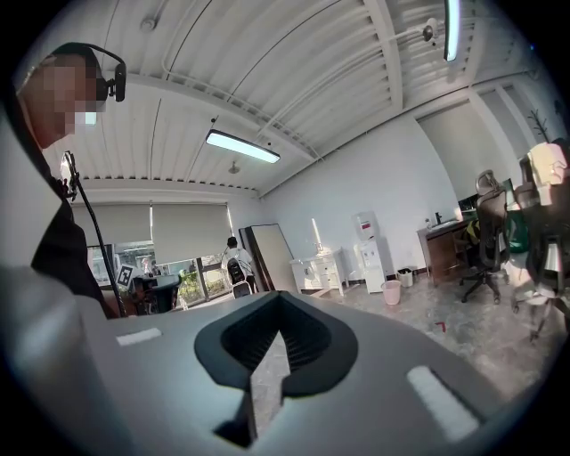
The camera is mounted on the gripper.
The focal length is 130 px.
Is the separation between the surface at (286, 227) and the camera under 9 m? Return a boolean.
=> True
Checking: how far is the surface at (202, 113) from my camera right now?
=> 1.25 m
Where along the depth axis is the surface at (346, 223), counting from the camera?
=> 2.52 m
